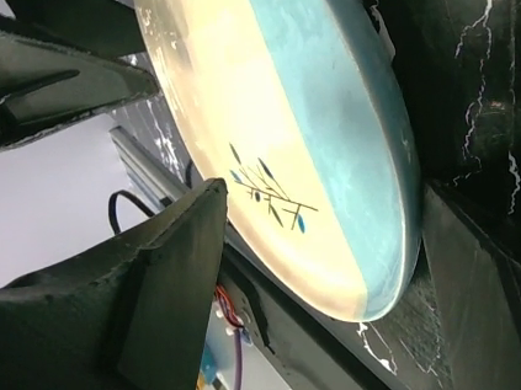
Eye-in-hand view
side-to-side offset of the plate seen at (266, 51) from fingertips 2.2 cm left
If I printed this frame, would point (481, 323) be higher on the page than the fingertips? no
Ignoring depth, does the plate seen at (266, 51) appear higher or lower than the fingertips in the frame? higher
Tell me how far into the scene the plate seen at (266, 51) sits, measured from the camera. about 19.0 cm
